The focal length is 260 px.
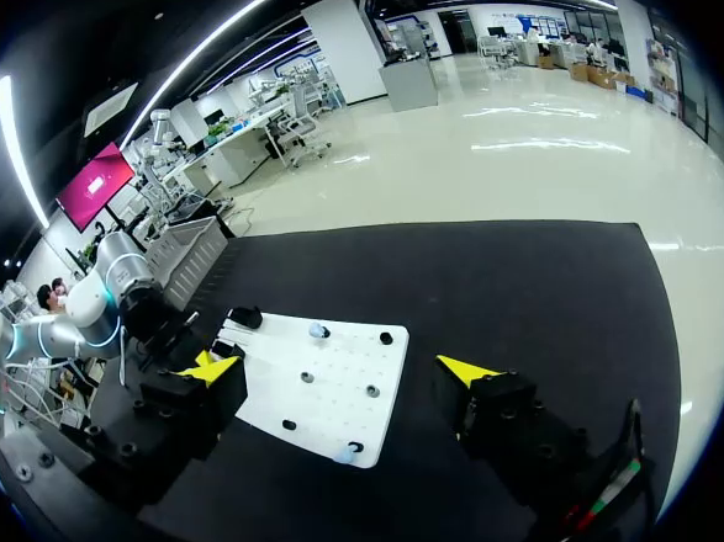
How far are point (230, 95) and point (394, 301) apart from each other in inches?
272.35

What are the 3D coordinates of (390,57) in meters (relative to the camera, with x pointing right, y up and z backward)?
(0.518, 3.434, -3.131)

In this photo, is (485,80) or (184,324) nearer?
(184,324)

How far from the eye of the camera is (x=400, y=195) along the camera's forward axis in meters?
1.877

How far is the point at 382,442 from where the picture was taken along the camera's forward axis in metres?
0.210

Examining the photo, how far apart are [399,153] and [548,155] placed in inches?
56.41

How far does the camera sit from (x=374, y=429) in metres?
0.220

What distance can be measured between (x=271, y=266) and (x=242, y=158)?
3.906 m

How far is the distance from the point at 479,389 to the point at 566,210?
172.0 cm

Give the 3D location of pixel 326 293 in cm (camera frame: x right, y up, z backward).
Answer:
(-5.0, -3.2, -36.7)

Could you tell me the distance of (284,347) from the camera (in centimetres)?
32.0

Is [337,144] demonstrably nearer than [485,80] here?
Yes

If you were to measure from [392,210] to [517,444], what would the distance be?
5.964 feet

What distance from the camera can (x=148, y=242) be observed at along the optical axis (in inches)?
63.11

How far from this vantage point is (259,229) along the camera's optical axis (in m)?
2.280

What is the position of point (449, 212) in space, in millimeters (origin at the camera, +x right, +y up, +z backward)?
(561, 372, -1576)

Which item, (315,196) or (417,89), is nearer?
(315,196)

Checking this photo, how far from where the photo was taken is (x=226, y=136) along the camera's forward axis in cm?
353.2

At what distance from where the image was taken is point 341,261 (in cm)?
40.2

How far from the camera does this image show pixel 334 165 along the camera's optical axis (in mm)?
2687

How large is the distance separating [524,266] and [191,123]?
737.3cm

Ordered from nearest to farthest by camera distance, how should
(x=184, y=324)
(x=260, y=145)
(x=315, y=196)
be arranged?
(x=184, y=324)
(x=315, y=196)
(x=260, y=145)

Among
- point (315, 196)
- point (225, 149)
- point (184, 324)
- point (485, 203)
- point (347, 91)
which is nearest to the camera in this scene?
point (184, 324)
